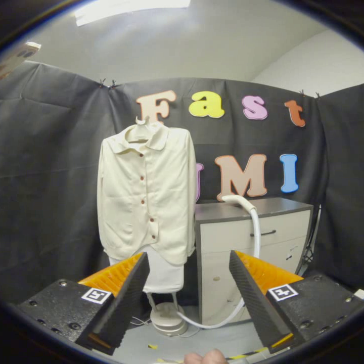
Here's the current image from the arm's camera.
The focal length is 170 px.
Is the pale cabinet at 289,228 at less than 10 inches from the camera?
no
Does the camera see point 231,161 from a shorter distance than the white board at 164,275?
no
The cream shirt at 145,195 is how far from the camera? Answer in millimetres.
629 millimetres
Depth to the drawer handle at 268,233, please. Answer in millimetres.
556 millimetres
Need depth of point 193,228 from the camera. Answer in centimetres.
63.7 centimetres
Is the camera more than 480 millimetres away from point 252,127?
yes
